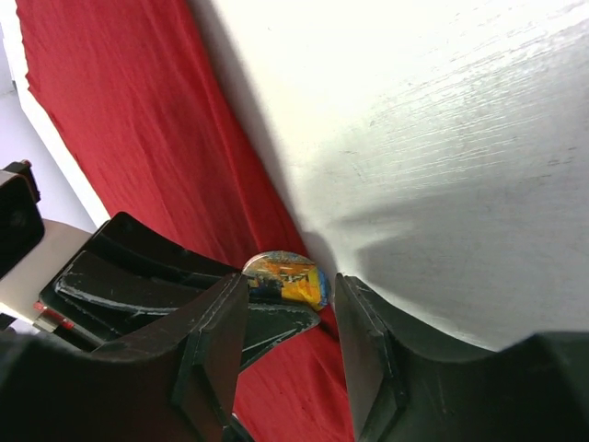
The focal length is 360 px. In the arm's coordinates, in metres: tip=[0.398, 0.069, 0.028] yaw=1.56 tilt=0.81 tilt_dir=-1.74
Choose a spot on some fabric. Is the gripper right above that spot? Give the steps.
Fabric: pixel (121, 78)
Going straight down, the gripper lands at: (325, 236)
Offset right in the image ≈ -0.185 m
Offset up in the image ≈ 0.017 m
Image right, in the arm's axes = (cos(yaw), sin(yaw)) = (cos(1.56), sin(1.56)) = (0.011, 1.000)
Image up, in the arm's axes = (-sin(yaw), cos(yaw)) = (-1.000, 0.011)
Move = offset right * image right + offset up * image up = -0.185 * (0.011, 1.000) + 0.017 * (-1.000, 0.011) = (-0.019, -0.185) m
Goal = tip + move = (0.398, 0.069) + (-0.019, -0.185) = (0.379, -0.116) m
Distance to move = sqrt((-0.019)^2 + (-0.185)^2) = 0.186 m
Lined up (within 0.02 m)? 0.186 >= 0.02, so no
